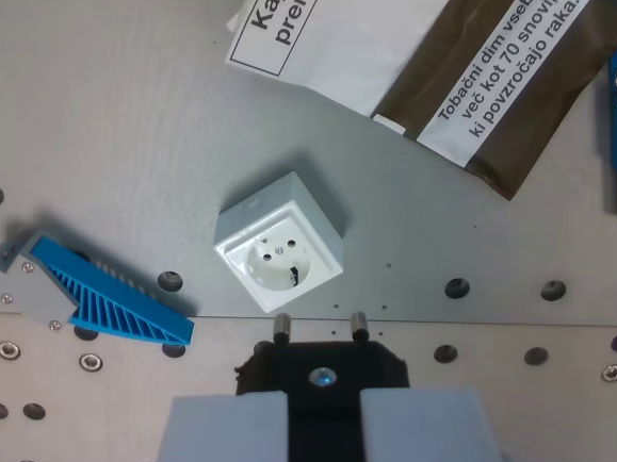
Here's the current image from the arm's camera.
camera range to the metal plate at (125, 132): 41.6 cm
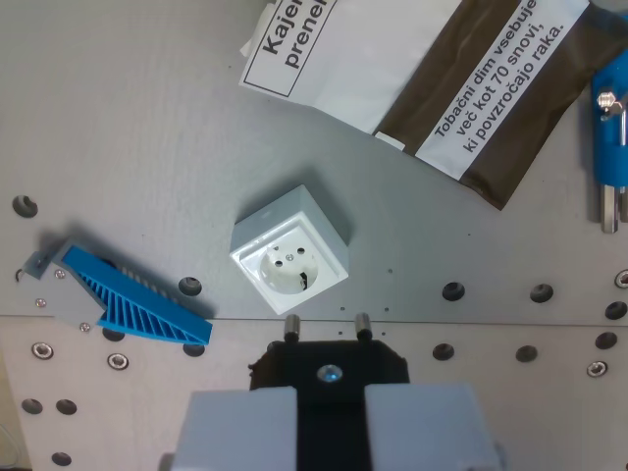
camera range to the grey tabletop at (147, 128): 41.0 cm
